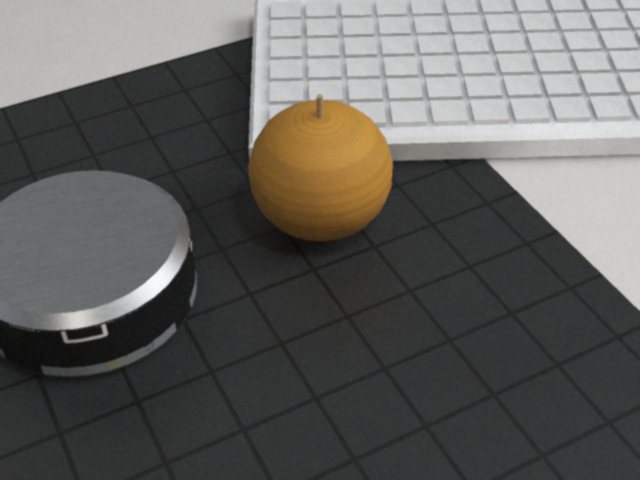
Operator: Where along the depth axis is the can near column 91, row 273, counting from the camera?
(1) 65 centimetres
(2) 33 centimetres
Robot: (2)
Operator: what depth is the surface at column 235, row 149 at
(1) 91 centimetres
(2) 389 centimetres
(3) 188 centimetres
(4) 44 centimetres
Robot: (4)
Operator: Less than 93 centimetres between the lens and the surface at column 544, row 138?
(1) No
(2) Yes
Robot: (2)
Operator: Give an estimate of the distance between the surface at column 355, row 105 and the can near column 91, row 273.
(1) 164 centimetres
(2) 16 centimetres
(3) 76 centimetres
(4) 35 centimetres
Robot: (2)
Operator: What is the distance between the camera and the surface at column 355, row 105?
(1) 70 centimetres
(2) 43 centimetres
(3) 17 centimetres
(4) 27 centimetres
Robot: (2)
